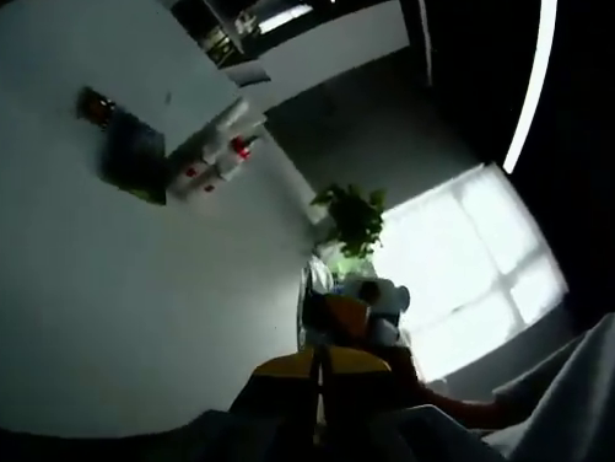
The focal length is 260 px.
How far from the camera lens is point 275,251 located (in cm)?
69.1

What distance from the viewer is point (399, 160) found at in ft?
9.318

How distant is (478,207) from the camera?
240.2cm

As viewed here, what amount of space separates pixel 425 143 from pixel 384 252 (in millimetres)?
1432

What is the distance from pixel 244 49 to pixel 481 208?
3.275 m

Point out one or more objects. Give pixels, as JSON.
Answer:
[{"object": "bright window", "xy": [469, 267]}]

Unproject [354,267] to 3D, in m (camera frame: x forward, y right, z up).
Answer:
(1.303, 0.236, -0.184)

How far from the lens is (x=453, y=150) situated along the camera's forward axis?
2648 millimetres

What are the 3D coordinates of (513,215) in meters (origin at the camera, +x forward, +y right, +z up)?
(2.190, 2.243, 0.163)

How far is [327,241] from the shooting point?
114.5 cm

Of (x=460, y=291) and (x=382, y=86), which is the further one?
(x=382, y=86)

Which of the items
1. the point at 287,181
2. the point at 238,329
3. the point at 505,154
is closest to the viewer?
the point at 238,329

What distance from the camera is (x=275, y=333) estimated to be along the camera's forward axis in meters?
0.487

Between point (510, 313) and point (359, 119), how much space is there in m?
2.943

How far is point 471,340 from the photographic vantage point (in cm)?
196.9

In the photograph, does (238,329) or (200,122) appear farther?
(200,122)

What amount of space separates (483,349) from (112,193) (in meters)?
2.772

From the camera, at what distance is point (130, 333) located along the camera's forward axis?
0.678ft
